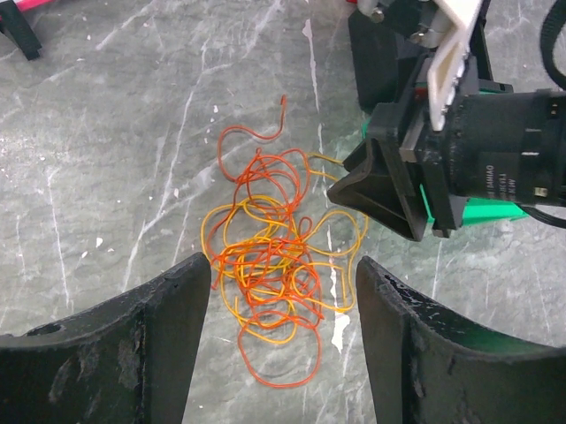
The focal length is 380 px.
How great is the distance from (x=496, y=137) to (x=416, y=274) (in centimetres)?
23.3

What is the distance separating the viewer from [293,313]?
32.9 centimetres

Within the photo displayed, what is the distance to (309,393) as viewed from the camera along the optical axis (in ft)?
1.059

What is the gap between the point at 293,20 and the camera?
1.250 feet

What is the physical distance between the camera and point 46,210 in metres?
0.275

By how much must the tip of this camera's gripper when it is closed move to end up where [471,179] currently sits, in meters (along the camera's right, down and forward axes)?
(0.096, -0.035, 0.041)

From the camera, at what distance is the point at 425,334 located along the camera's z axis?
2.87 inches

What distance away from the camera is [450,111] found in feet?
0.598

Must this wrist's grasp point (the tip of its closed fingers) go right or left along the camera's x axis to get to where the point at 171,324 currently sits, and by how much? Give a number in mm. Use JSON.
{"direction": "left", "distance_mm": 30}

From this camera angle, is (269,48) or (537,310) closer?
(269,48)

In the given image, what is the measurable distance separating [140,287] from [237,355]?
0.726 ft

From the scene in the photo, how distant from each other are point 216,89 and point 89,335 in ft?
0.976

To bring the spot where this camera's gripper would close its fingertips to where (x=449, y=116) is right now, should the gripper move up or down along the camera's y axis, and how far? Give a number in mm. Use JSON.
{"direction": "up", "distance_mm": 66}

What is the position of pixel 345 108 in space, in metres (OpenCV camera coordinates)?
(0.064, -0.106, 0.386)

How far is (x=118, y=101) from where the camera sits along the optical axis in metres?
0.307

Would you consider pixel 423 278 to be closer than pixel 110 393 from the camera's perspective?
No

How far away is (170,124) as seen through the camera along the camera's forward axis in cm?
31.8

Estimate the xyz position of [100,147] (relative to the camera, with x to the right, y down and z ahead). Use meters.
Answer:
(-0.139, -0.049, 0.296)

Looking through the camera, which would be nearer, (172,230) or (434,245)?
(172,230)

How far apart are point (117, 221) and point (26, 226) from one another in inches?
2.26

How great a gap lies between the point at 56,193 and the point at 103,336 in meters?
0.249

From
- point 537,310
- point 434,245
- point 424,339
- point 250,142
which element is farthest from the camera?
point 537,310

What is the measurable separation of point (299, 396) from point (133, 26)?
1.112ft

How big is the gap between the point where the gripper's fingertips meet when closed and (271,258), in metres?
0.181

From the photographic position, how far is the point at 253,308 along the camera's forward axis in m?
0.317

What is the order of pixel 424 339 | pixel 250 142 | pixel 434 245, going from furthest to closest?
pixel 434 245 → pixel 250 142 → pixel 424 339

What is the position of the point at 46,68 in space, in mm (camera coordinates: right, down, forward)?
(-177, -108, 291)
